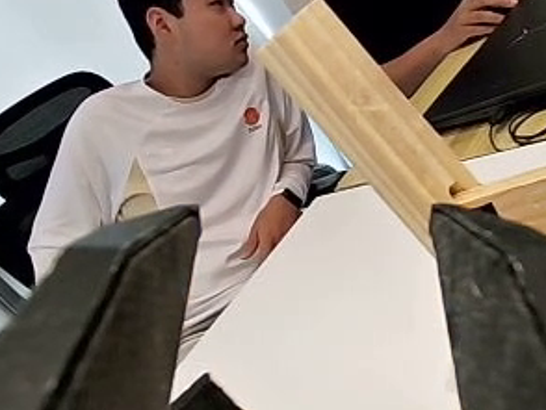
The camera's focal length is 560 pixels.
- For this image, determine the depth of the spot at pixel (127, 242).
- Around 7.8 cm.
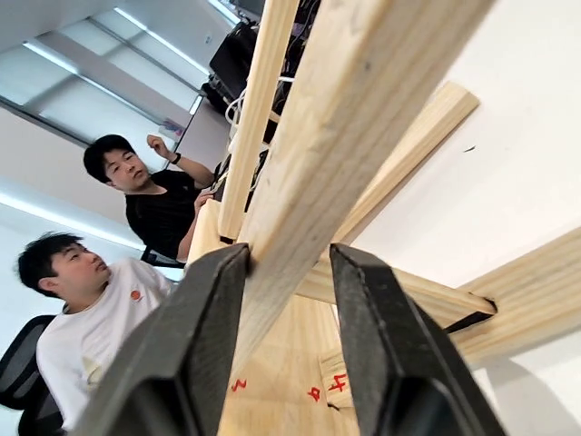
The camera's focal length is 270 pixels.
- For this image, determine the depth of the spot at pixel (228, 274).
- Around 7.6 cm.
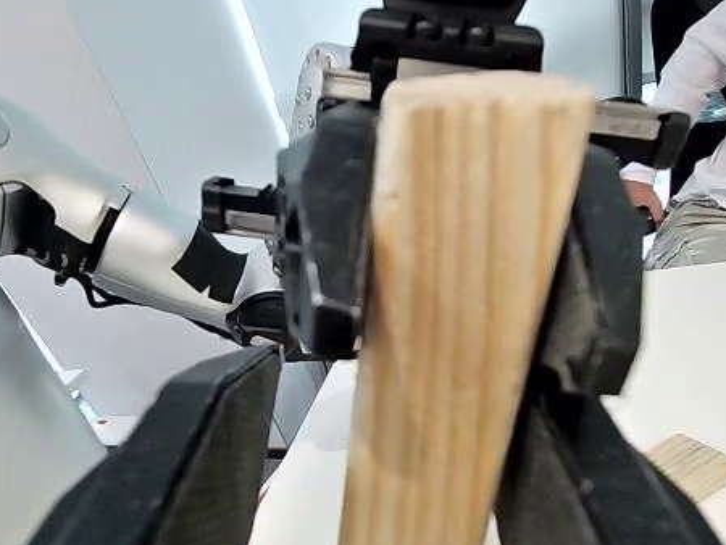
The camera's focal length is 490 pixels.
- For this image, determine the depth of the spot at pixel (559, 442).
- Around 6.2 cm.
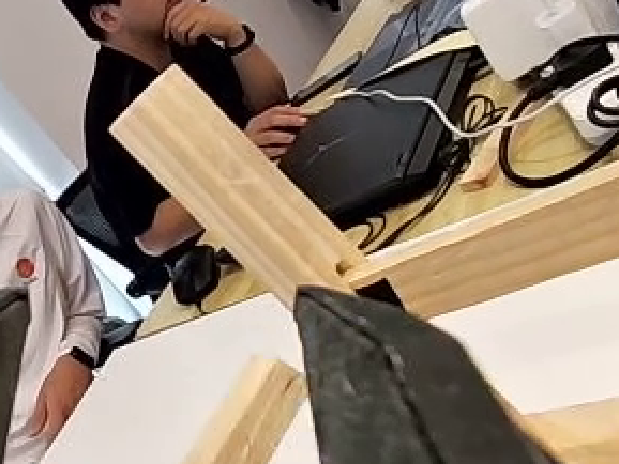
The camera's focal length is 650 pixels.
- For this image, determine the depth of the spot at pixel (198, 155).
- Around 21.4 cm.
